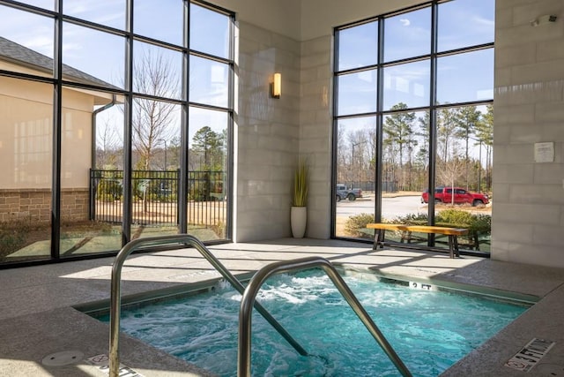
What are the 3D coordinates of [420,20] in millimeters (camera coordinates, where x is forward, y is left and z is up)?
(6848, -2120, 2557)

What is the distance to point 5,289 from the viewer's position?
4012mm

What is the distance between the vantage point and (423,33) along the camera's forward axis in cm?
680

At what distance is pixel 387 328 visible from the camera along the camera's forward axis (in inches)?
140

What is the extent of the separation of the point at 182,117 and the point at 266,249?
2.32 m

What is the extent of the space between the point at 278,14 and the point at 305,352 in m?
6.28

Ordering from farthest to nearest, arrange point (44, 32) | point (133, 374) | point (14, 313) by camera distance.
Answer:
point (44, 32) > point (14, 313) > point (133, 374)

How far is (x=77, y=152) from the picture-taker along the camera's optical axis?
5.62 metres

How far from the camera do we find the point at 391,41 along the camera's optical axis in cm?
714

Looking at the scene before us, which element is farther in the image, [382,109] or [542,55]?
[382,109]

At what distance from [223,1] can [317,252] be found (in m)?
4.12

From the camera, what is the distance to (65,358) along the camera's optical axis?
2.46m

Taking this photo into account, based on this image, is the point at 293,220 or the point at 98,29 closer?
the point at 98,29

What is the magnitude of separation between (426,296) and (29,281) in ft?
12.7

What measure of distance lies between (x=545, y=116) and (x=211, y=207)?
480 cm

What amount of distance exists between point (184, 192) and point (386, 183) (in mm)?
3172

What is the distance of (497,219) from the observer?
5902mm

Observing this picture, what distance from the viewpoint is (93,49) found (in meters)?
5.74

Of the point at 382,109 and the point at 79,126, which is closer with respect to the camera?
the point at 79,126

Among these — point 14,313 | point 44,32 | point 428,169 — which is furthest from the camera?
point 428,169

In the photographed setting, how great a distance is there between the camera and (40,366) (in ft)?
7.70

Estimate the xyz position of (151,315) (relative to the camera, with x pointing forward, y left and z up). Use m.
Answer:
(3.72, 1.09, -1.05)

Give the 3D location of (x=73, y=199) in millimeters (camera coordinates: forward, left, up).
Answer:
(5582, 2595, -143)
